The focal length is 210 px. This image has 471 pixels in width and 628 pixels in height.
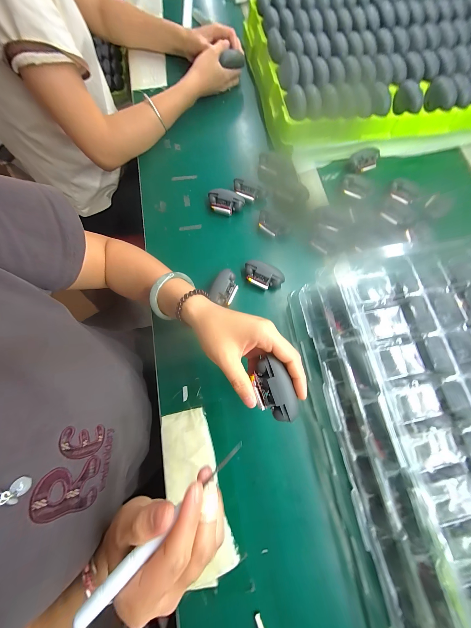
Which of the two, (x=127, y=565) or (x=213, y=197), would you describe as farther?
(x=213, y=197)

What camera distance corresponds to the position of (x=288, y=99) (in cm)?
37.0

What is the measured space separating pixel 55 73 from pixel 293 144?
36.4cm

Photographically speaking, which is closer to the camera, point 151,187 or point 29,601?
point 29,601

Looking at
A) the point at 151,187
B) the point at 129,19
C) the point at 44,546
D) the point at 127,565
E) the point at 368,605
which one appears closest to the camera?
the point at 127,565

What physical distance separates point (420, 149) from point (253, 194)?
0.36m

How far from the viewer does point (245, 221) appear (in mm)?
372

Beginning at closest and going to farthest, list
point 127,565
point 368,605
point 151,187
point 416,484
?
1. point 127,565
2. point 416,484
3. point 368,605
4. point 151,187

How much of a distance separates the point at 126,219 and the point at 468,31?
2.711 ft

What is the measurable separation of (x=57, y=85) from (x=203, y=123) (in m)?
0.25

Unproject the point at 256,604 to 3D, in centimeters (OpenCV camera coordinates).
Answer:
(2.5, 33.6, 24.0)

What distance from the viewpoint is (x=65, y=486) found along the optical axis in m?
0.17

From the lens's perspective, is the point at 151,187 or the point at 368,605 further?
the point at 151,187

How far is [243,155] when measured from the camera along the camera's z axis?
408mm

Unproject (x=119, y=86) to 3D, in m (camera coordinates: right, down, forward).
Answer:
(-0.421, -0.823, 0.750)

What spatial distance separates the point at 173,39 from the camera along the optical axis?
0.45 metres

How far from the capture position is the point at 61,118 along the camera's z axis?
32.7 cm

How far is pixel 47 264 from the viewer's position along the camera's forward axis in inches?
8.06

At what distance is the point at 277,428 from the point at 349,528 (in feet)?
0.45

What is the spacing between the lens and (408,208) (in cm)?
37.2

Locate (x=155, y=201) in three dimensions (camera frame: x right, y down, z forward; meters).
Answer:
(-0.148, -0.207, 0.381)

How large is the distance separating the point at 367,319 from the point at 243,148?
40.1 centimetres

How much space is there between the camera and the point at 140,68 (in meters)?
0.53
